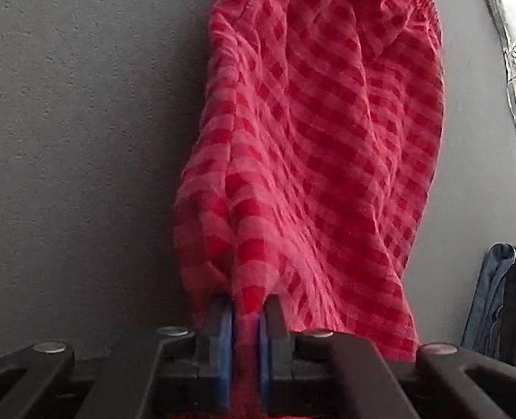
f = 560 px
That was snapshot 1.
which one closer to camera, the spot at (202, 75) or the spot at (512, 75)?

the spot at (202, 75)

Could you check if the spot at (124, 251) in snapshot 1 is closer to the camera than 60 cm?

yes

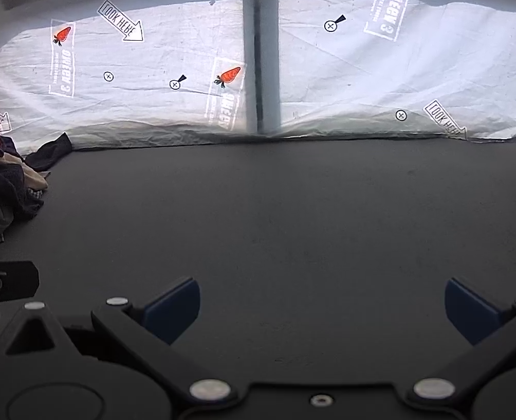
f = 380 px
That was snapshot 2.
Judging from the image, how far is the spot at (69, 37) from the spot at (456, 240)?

around 100.9 cm

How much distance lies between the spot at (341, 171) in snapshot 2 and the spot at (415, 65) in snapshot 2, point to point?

around 34.4 cm

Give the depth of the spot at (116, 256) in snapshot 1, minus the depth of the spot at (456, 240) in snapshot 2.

-30.3 cm

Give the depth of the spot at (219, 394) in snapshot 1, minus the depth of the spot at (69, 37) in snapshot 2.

-75.2 cm

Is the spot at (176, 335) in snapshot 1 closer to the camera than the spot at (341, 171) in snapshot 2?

yes

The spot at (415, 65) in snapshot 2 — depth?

around 83.5 cm

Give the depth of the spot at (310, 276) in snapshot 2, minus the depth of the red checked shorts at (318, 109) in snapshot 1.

26.4 cm

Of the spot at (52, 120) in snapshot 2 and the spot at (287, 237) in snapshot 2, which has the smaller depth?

the spot at (287, 237) in snapshot 2

